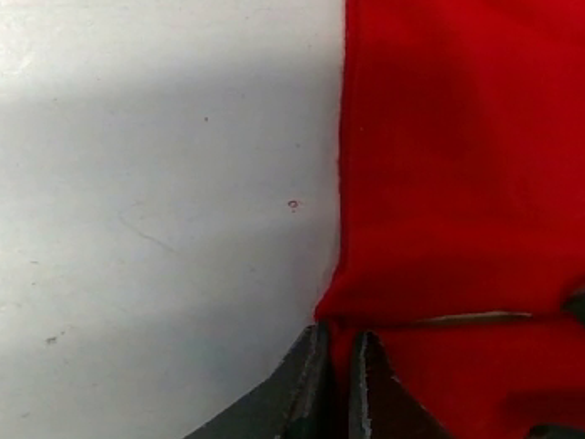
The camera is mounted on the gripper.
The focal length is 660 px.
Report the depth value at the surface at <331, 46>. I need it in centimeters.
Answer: 14.2 cm
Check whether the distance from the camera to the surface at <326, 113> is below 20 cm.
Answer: yep
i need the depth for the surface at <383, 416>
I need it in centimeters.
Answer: 9.0 cm
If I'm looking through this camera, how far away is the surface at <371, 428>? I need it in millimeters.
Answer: 86 mm
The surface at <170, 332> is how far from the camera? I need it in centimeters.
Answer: 14.3 cm
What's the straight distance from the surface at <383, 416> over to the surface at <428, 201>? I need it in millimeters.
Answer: 70 mm
